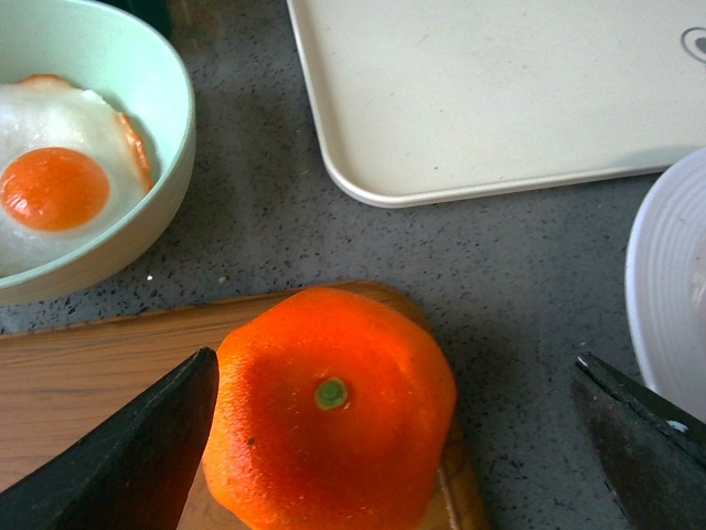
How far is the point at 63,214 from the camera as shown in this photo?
167 millimetres

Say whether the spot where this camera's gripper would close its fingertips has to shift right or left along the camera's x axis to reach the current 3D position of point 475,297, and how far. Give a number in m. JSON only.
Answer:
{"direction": "right", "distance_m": 0.046}

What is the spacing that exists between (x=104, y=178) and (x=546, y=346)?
200mm

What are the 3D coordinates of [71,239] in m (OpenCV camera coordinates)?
(-0.108, -0.012, 0.168)

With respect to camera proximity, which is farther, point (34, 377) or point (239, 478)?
point (34, 377)

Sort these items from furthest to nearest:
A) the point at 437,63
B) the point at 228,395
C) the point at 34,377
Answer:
the point at 437,63 → the point at 34,377 → the point at 228,395

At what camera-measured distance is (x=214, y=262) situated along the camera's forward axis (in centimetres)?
19.1

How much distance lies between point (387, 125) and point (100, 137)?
0.137 m

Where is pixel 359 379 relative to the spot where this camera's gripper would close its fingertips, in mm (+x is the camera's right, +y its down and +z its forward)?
(-7, 5, 7)

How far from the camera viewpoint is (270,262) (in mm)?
194

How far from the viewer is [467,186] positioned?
0.718ft

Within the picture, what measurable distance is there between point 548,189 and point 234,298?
0.165 m

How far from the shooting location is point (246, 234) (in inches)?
7.81

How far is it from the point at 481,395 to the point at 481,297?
43 mm

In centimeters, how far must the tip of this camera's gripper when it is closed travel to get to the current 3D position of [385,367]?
0.9

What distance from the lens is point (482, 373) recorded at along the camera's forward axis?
0.593ft

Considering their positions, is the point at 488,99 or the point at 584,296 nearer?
the point at 584,296

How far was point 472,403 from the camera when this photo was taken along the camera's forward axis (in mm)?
175

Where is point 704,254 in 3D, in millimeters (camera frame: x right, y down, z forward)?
(150, -7, 185)

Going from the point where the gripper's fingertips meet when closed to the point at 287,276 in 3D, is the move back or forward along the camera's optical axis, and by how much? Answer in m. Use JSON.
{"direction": "forward", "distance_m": 0.090}

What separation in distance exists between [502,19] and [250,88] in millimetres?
169

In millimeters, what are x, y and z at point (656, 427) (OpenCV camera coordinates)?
(52, 27, 74)

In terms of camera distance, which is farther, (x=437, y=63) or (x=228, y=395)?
(x=437, y=63)

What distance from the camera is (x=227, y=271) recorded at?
190 millimetres

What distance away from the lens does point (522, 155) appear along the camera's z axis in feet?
0.759

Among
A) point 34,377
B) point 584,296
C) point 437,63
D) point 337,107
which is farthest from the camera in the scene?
point 437,63
